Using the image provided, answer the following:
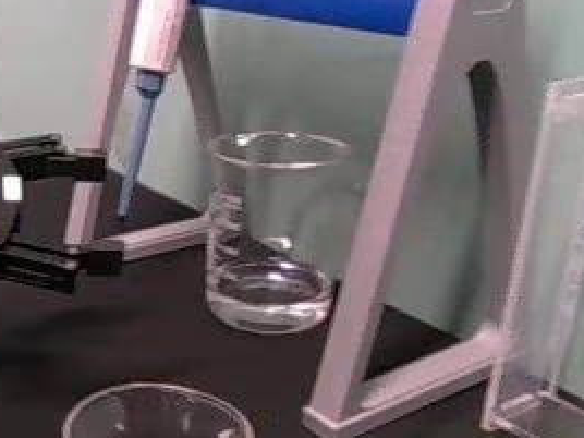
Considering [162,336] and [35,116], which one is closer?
[162,336]

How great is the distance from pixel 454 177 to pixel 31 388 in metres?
0.292

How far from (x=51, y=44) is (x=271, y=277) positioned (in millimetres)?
534

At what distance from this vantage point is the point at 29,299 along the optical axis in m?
0.593

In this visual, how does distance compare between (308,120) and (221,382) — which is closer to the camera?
(221,382)

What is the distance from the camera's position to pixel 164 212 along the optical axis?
0.790m

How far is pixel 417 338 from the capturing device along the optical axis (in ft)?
1.908

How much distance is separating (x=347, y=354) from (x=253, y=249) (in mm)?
130

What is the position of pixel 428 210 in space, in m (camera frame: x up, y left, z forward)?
(0.004, -0.087, 0.591)

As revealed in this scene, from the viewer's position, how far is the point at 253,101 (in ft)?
2.345

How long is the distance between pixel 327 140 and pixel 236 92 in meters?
0.151

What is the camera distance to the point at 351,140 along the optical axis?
64.0cm

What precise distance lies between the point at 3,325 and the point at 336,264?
0.847ft

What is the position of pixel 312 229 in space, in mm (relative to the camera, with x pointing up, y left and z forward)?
(-8, -12, 565)

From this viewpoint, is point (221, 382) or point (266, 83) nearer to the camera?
point (221, 382)

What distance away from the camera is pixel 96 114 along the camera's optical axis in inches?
24.51

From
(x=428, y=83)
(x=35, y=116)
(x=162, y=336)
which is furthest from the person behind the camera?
(x=35, y=116)

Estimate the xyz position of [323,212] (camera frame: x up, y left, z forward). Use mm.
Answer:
(3, -19, 565)

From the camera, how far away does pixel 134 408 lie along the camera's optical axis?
0.710 ft

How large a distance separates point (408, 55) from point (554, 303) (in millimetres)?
153

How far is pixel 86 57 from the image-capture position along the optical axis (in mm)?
913

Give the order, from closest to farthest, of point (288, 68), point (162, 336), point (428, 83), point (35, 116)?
point (428, 83) → point (162, 336) → point (288, 68) → point (35, 116)

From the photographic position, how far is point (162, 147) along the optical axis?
32.59 inches
